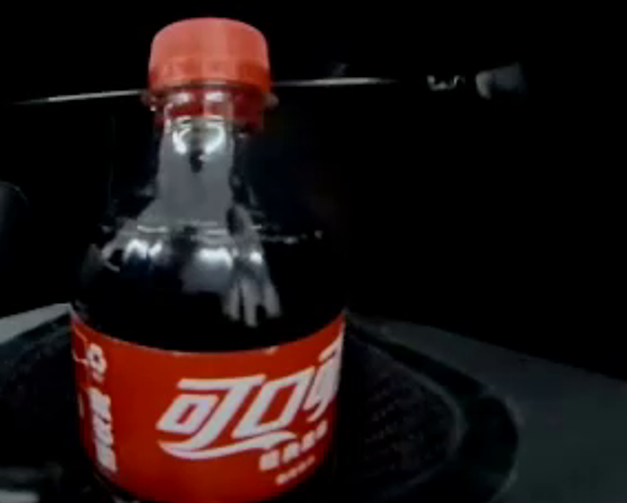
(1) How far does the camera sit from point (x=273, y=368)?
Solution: 2.3 in.
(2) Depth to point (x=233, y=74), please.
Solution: 2.3 in.
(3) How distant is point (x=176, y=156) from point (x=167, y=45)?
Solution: 1.0 in.
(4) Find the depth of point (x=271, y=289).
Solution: 2.3 in.
